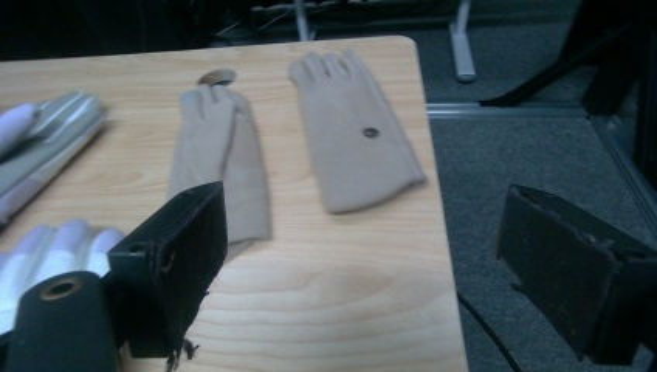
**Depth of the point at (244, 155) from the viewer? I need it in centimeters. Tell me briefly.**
From the viewpoint of this photo, the point at (244, 155) is 31.0 centimeters away.

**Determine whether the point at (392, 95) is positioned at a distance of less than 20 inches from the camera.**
Yep.

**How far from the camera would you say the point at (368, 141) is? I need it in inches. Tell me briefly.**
The estimated depth of the point at (368, 141) from the camera is 11.8 inches.

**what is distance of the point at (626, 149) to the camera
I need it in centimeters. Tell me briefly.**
The distance between the lens and the point at (626, 149) is 108.4 centimeters.

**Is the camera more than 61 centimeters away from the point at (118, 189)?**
Nope.

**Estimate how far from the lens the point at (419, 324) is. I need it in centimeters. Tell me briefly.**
The point at (419, 324) appears at a camera distance of 20.5 centimeters.

